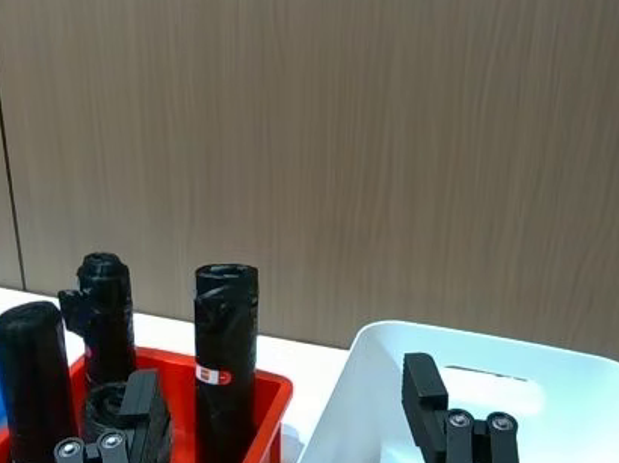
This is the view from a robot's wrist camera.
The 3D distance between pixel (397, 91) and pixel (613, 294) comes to 26.8 cm.
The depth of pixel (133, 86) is 59.8 cm.
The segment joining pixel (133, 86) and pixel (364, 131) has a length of 24.4 cm.
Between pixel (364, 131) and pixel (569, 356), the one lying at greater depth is pixel (364, 131).
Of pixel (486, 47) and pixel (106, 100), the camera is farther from pixel (106, 100).
